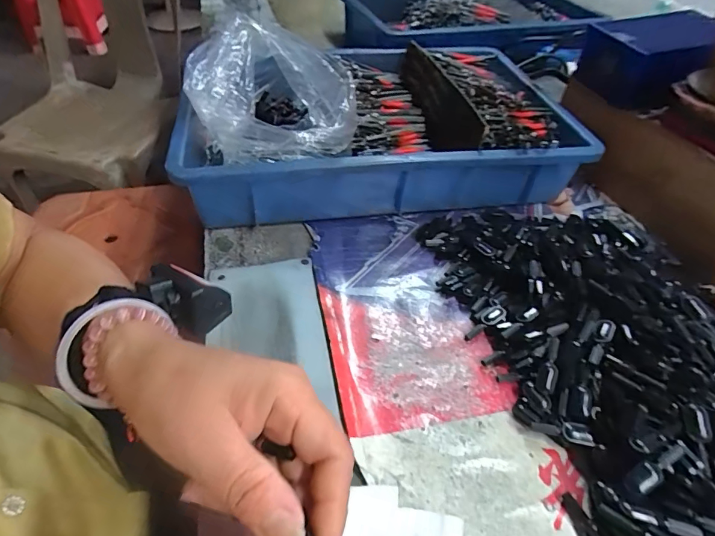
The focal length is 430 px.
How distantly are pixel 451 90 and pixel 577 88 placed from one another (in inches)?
6.40

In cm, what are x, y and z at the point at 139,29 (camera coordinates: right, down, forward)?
(-58.9, -64.7, 115.4)

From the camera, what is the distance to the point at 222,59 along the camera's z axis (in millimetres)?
465

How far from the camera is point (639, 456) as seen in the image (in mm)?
261

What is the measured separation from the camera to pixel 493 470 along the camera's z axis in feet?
0.952

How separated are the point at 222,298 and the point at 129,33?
1225 mm

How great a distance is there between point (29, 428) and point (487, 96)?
52.9cm

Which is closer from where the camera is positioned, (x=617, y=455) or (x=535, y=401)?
(x=617, y=455)

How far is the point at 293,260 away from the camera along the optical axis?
1.336 feet

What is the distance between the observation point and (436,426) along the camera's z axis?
1.011 ft

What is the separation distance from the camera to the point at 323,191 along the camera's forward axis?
0.426m

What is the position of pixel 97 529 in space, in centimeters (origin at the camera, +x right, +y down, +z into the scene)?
(-18.1, 18.3, 29.7)

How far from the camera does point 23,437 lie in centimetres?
31.6

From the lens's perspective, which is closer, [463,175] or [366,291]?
[366,291]

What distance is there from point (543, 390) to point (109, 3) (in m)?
1.411

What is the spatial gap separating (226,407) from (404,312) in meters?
0.219

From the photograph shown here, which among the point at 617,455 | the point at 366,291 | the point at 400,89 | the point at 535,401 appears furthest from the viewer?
the point at 400,89

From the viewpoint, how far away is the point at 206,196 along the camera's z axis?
0.397 metres

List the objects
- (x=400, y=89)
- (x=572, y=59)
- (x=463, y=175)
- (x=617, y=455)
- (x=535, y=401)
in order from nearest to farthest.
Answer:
(x=617, y=455)
(x=535, y=401)
(x=463, y=175)
(x=400, y=89)
(x=572, y=59)

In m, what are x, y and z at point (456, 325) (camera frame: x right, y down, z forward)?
(0.086, 0.050, 0.370)

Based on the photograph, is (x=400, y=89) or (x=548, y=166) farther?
(x=400, y=89)

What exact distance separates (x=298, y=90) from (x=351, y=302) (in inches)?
11.18

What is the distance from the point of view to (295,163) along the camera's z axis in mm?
396
